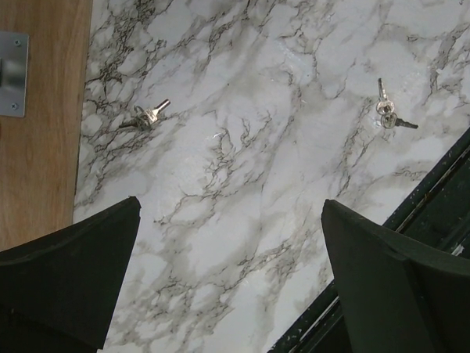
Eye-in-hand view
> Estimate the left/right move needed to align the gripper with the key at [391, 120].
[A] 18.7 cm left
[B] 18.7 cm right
B
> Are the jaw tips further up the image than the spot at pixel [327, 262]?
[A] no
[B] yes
B
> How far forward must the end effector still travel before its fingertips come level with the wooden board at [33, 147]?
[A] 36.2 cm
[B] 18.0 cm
B
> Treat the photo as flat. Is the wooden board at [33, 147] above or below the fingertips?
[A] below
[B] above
B
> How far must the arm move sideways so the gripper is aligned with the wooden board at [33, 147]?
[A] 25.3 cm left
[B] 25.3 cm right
A
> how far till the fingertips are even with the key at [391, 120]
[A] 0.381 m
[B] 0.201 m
B
